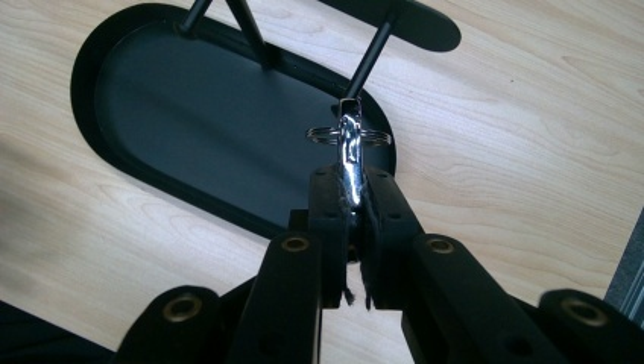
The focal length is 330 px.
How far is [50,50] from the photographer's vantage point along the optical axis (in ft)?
1.043

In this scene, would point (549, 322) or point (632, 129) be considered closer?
point (549, 322)

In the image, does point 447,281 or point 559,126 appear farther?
point 559,126

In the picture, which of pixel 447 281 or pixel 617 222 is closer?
pixel 447 281

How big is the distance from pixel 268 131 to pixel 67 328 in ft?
0.891

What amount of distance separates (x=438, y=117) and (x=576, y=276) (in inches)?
7.75

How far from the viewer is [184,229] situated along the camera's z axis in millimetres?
313

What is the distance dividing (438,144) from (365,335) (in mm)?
192

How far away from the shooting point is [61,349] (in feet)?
1.060

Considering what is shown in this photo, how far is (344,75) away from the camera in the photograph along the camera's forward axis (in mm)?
312

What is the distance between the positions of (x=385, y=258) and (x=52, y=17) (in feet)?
1.334

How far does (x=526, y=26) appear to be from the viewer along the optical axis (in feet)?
1.016

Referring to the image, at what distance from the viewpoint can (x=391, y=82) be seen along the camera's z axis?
0.312 metres

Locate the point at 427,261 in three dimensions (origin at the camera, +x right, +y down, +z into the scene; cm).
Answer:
(2.2, 1.6, 6.8)

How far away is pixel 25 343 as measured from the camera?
0.317 meters

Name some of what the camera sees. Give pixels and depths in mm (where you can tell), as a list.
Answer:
- tray (205, 114): 314 mm
- shiny metal clasp (350, 155): 92 mm
- rack (413, 18): 114 mm
- key ring (375, 137)

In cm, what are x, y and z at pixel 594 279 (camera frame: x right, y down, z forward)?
(25.5, 9.2, 30.6)

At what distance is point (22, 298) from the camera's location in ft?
1.043
